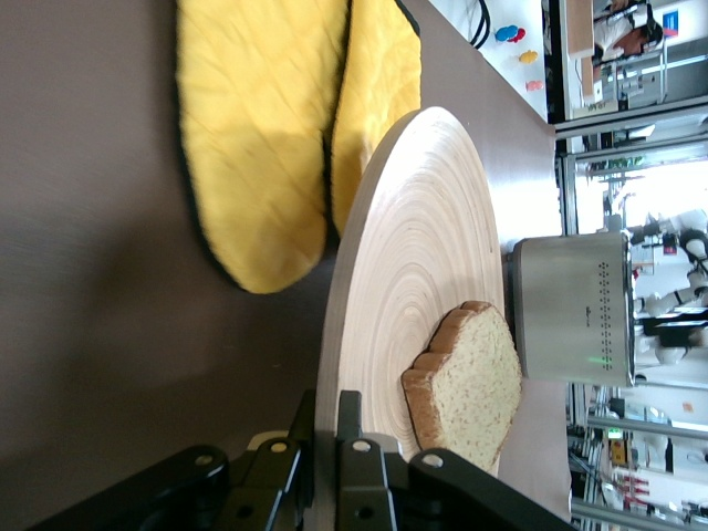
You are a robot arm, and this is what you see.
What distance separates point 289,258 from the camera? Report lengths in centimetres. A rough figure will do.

About 23 cm.

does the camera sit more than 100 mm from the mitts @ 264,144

Yes.

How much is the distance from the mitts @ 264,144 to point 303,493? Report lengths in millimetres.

~165 mm

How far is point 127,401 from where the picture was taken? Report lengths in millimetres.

I'd say 172 mm.

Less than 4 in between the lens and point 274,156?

No.

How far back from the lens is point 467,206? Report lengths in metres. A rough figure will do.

About 0.31 m from the camera.

